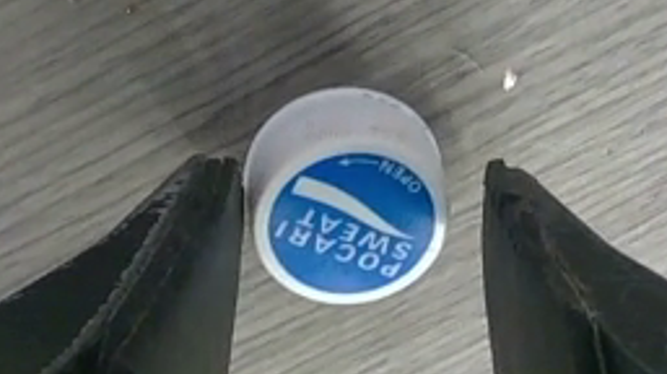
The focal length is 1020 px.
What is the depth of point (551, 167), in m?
0.17
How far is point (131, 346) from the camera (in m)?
0.08
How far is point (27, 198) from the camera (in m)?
0.16
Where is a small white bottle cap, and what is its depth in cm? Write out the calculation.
Location: (346, 193)
Endpoints: (327, 89), (367, 298)
Apparent size = √((367 - 327)² + (298 - 89)²) = 213 px
Physical size ≈ 3.1 cm
Depth = focal length × physical size / apparent size = 1020 × 3.1 / 213 = 14.8 cm
